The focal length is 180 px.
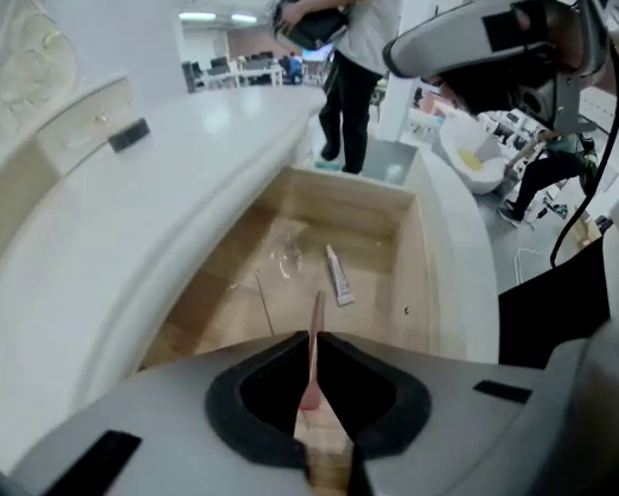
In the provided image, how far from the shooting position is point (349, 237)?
0.242 meters

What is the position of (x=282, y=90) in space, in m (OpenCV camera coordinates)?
(-0.041, -0.238, 0.214)

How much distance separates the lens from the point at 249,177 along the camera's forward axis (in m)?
0.093

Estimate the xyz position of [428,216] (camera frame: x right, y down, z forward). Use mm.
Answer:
(115, -30, 152)

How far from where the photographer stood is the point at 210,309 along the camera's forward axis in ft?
0.623

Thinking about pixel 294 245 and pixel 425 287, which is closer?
pixel 425 287

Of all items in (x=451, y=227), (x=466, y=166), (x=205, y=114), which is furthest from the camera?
(x=466, y=166)

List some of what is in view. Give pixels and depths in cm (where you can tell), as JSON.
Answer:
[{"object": "small white tube", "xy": [339, 277], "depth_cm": 20.7}, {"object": "thin pink stick", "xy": [314, 347]}, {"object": "thin dark stick", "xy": [263, 301], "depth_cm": 19.8}]

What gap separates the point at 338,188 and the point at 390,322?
0.167 m

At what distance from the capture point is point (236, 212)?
0.093 meters

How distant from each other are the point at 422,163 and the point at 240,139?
20.5 cm

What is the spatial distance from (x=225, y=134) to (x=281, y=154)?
0.049 metres

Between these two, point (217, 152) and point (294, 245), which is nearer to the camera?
point (217, 152)

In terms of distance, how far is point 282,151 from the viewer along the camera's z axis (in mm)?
114

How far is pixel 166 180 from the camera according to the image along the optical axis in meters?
0.084

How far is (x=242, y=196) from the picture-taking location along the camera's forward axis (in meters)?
0.092

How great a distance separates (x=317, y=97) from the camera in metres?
0.193
